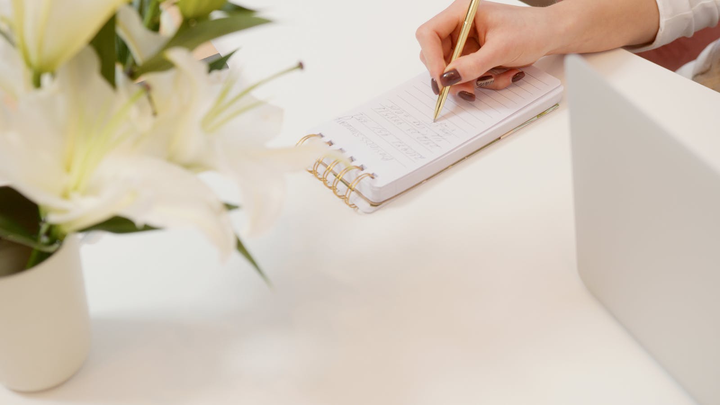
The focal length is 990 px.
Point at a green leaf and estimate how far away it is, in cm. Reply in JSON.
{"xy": [200, 37], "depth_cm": 45.4}
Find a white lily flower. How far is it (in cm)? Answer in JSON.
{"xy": [225, 133], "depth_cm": 46.5}
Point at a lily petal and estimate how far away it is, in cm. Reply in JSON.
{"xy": [266, 178], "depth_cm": 45.0}
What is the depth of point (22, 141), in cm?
41.4
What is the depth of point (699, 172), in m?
0.46
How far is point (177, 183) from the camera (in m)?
0.42
